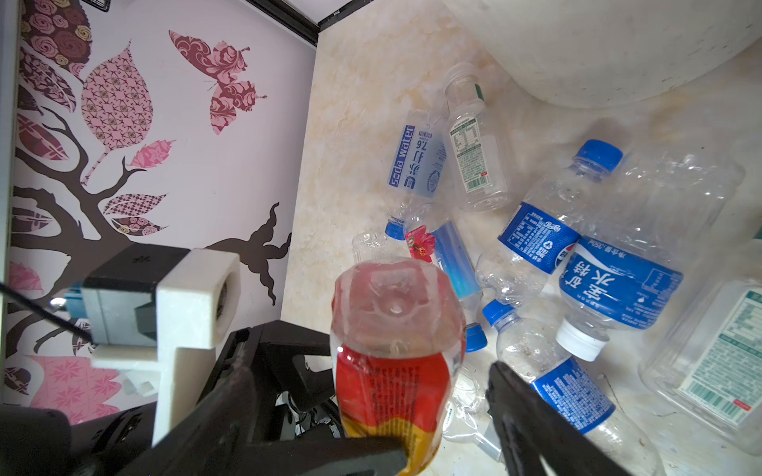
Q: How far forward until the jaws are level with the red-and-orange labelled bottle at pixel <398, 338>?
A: approx. 12 millimeters
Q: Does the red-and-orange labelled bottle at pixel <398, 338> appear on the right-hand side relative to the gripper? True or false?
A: true
